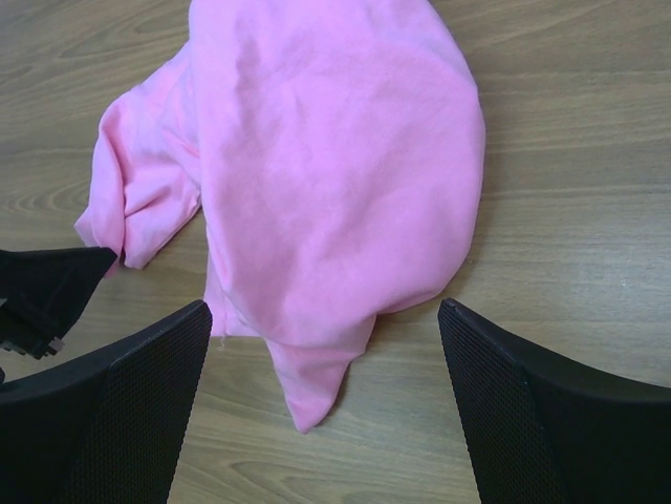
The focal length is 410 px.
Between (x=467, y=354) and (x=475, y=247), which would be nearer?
(x=467, y=354)

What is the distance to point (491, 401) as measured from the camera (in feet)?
0.32

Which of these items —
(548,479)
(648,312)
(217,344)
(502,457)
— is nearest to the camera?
(548,479)

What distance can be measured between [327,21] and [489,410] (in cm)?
19.7

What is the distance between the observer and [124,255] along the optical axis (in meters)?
0.37

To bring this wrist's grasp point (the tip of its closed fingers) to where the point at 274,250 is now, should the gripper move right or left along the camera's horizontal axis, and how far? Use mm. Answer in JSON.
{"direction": "left", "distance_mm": 30}

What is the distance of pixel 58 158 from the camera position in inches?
17.20

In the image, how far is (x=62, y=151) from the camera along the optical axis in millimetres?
434

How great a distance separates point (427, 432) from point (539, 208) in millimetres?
146

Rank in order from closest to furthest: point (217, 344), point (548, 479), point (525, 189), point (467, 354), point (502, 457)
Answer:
point (548, 479) → point (502, 457) → point (467, 354) → point (525, 189) → point (217, 344)

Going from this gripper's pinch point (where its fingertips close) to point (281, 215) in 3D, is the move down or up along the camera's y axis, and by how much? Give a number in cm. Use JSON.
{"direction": "up", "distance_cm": 4.1}

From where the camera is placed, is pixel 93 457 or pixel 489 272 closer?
pixel 93 457

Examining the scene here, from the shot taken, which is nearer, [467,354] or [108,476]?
[108,476]

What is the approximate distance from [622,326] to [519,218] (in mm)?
76

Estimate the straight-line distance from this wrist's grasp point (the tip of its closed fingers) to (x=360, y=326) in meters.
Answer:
0.09

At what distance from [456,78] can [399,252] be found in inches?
3.74

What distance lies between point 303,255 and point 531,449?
16.8 centimetres

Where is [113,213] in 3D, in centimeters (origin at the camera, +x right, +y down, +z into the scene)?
(-19.4, -3.5, 35.4)

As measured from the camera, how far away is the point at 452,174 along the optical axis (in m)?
0.22

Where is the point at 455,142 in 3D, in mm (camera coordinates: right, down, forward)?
(62, -59, 218)

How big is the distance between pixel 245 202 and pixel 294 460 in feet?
0.58

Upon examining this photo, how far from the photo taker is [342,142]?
22.3 centimetres

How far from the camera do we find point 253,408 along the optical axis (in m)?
0.30

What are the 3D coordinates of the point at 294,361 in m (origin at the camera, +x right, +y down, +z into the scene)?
(-0.027, 0.065, 0.250)

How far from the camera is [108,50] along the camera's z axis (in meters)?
0.42

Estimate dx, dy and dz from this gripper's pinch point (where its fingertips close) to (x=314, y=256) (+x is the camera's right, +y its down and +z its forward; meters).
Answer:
(-0.008, -0.018, 0.082)

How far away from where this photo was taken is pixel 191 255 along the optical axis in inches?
13.36
